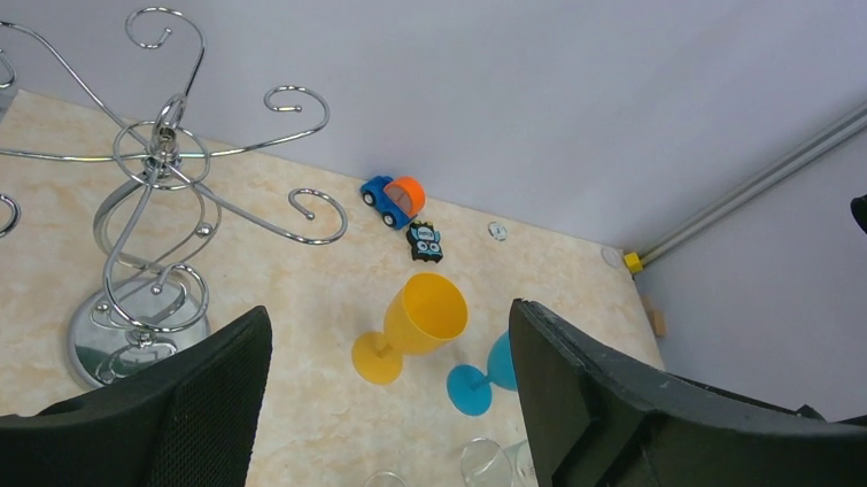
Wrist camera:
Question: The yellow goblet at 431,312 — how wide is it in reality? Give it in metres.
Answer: Just about 0.066 m.

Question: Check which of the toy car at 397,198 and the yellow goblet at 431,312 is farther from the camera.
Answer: The toy car is the farther one.

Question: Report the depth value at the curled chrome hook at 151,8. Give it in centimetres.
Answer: Close to 54.8 cm.

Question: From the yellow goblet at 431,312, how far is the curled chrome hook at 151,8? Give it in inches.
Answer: About 18.4 in apart.

